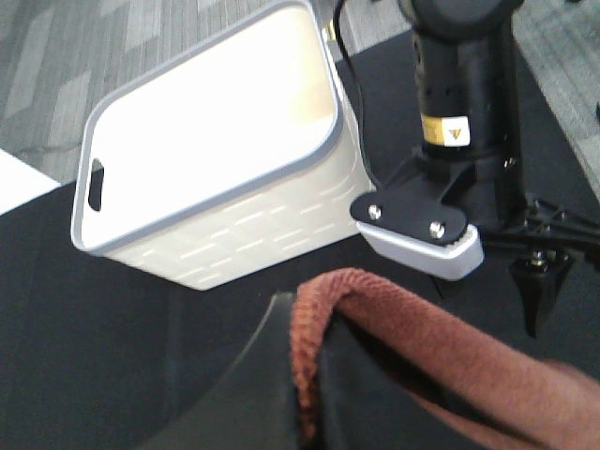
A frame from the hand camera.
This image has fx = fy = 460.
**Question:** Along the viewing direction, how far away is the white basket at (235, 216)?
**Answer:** about 52.9 cm

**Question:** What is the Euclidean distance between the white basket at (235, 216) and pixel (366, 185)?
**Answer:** about 16.1 cm

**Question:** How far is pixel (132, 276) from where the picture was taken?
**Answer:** about 77.9 cm

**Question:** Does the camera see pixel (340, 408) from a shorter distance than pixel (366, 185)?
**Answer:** yep

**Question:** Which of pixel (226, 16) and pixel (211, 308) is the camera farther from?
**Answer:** pixel (226, 16)

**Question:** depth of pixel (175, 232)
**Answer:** about 53.5 cm

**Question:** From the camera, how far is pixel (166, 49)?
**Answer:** about 245.6 cm

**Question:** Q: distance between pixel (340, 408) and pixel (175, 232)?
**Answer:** about 48.9 cm

